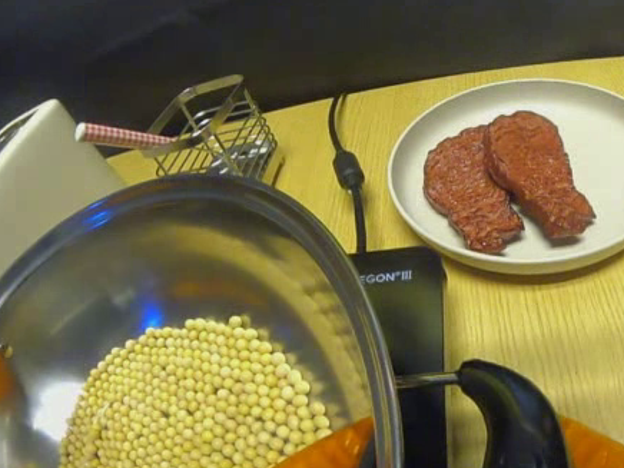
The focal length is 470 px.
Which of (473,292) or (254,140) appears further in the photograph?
(254,140)

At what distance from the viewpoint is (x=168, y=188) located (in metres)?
0.215

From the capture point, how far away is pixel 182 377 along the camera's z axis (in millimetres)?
209

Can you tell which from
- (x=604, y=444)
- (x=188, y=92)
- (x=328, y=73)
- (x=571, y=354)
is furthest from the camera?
(x=328, y=73)

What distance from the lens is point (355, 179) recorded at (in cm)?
33.8

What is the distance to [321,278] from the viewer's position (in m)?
0.155

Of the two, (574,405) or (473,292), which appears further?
(473,292)

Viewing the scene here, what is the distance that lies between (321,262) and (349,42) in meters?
0.378

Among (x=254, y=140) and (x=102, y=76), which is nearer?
(x=254, y=140)

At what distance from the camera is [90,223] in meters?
0.232

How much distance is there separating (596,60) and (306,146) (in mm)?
322

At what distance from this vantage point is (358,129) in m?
0.434

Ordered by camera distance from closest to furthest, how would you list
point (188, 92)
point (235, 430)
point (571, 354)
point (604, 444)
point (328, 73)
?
point (604, 444), point (235, 430), point (571, 354), point (188, 92), point (328, 73)

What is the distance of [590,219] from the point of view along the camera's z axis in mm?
254

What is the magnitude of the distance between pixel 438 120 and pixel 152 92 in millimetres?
344

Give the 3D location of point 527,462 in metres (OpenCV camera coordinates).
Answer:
(0.044, 0.059, 0.083)

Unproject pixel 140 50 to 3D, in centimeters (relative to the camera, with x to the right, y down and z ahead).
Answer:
(-21.2, -22.8, 46.5)

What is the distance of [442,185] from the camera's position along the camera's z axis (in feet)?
1.016

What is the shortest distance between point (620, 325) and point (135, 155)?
548 mm

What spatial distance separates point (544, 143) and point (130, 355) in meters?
0.315

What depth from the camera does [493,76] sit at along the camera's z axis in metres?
0.424

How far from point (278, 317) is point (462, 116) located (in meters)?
0.260

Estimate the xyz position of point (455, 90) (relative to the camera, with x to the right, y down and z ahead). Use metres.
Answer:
(0.137, -0.165, 0.424)
